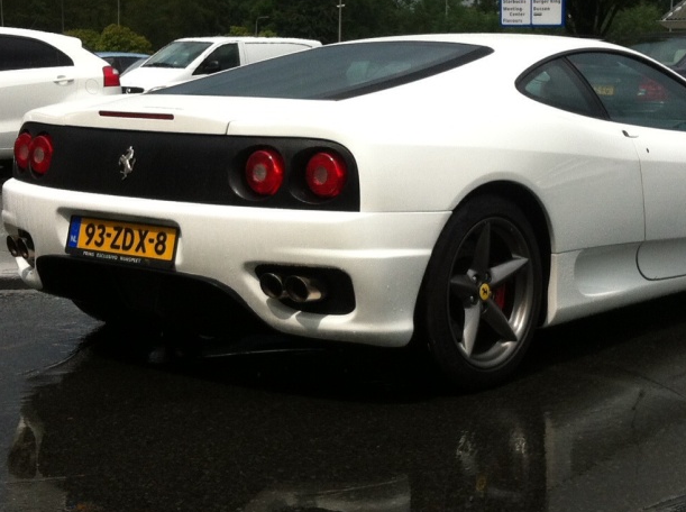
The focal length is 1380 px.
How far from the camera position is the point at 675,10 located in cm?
5365

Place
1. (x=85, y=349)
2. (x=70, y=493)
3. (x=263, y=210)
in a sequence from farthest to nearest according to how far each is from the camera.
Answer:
(x=85, y=349), (x=263, y=210), (x=70, y=493)

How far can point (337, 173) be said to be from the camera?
462cm

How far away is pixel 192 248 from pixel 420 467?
1144 millimetres

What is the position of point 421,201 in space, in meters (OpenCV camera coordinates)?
(0.27, -0.19, 4.72)

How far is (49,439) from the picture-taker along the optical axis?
446cm

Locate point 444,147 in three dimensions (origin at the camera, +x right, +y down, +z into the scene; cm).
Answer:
(36, -38, 484)

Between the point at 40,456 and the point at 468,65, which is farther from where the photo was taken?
the point at 468,65

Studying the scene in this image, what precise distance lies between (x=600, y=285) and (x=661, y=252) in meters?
0.51

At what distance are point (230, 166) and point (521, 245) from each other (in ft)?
3.83

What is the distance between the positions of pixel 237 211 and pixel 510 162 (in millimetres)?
1065

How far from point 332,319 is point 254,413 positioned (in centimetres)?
43

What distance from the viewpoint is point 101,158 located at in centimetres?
514

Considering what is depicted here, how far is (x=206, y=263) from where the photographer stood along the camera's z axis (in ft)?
15.6

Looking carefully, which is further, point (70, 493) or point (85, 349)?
point (85, 349)

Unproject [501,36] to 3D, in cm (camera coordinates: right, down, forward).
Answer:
(68, -94, 587)

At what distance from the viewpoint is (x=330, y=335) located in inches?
185

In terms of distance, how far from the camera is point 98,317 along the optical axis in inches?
242

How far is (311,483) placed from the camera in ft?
13.3

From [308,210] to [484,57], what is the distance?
4.20 feet

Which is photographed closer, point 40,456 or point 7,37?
point 40,456

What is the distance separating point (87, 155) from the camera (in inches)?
205

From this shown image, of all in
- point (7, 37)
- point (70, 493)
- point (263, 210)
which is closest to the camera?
point (70, 493)
